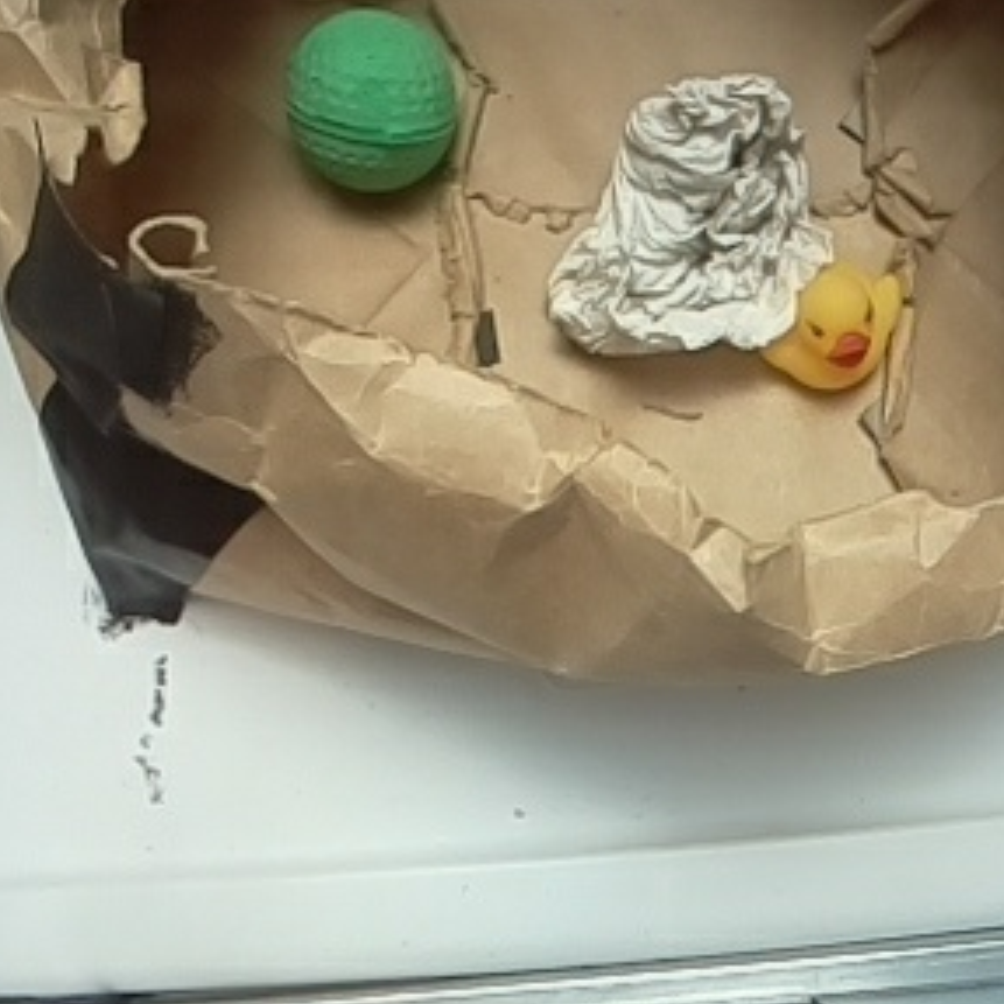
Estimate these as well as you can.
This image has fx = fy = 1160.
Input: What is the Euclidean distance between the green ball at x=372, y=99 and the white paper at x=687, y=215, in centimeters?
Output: About 7.7 centimeters.
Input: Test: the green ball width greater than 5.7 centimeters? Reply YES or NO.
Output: NO.
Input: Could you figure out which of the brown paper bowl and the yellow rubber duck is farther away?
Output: The yellow rubber duck.
